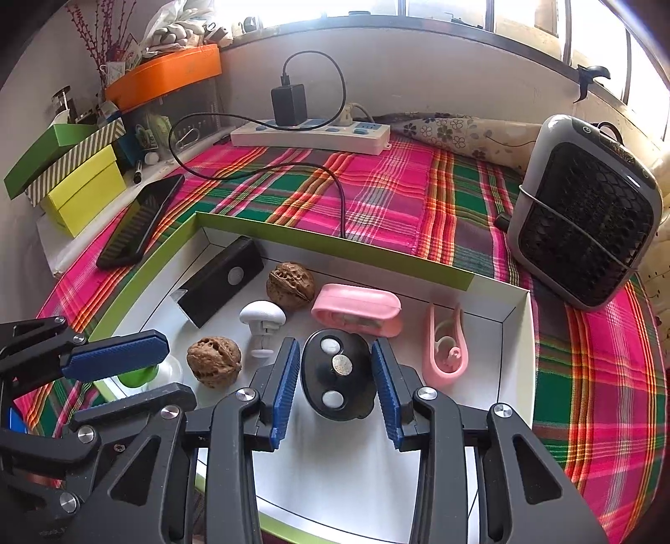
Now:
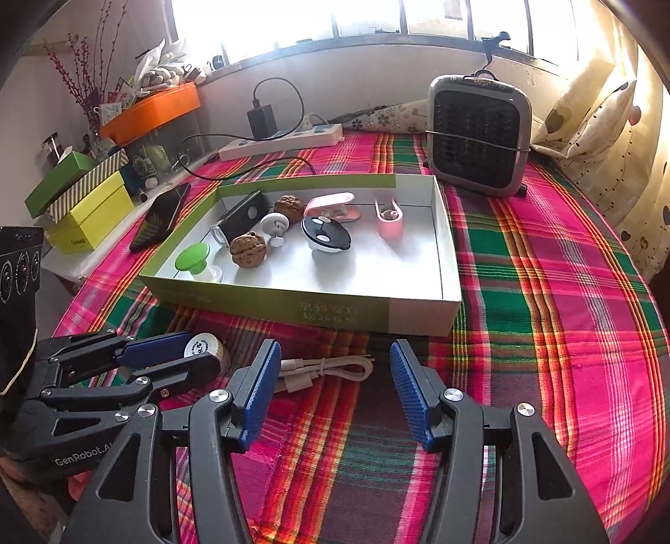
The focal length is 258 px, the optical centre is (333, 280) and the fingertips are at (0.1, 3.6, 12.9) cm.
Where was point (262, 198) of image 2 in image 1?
[255, 250]
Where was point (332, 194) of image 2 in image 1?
[363, 290]
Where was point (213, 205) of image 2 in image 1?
[189, 239]
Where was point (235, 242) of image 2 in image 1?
[190, 359]
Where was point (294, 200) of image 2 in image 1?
[299, 280]
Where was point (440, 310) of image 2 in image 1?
out of view
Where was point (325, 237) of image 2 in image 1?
[336, 395]
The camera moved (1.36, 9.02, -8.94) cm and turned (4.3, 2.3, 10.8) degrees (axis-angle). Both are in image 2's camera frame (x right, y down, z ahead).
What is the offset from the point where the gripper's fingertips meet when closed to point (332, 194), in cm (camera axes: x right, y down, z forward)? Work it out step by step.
Match in image 1: (363, 290)
Lens distortion: small
Without the rotation = (363, 290) rotated by (-4.3, -2.3, -10.8) degrees = (356, 304)
Disparity in y = 304 - 194 = 110 px
Pixels from centre = 304 - 280 = 24 px
Depth = (focal length · move down - pixels from centre · move ahead) / disparity = (258 · 9.02 - 24 · (-8.94)) / 110 = (2327.16 - (-214.56)) / 110 = 2541.72 / 110 = 23.1 cm
Right of the camera ≈ -0.1 cm
Down from the camera ≈ -8.0 cm
Offset = (right, down, depth) - fingertips = (-0.1, -8.0, 23.1) - (0.1, 3.6, 12.9) = (-0.2, -11.6, 10.2) cm
Between the fingers? no
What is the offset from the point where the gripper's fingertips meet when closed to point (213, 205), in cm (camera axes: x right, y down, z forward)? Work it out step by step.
Match in image 1: (189, 239)
Lens distortion: too large to triangulate
Depth ≈ 26.7 cm
Right of the camera ≈ -13.9 cm
Down from the camera ≈ -8.7 cm
Offset = (right, down, depth) - fingertips = (-13.9, -8.7, 26.7) - (0.1, 3.6, 12.9) = (-14.0, -12.3, 13.8) cm
Between the fingers? no
